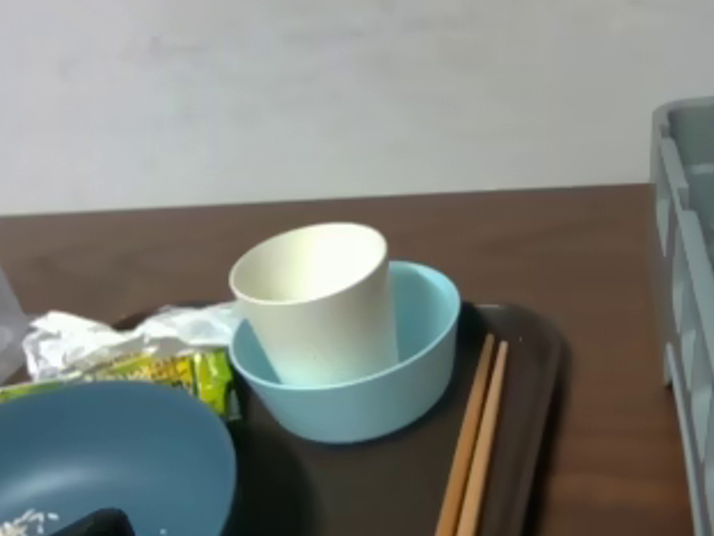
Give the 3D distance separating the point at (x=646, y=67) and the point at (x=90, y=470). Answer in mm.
~453 mm.
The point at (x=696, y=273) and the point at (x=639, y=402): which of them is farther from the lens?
The point at (x=639, y=402).
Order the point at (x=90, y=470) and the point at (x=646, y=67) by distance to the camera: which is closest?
The point at (x=90, y=470).
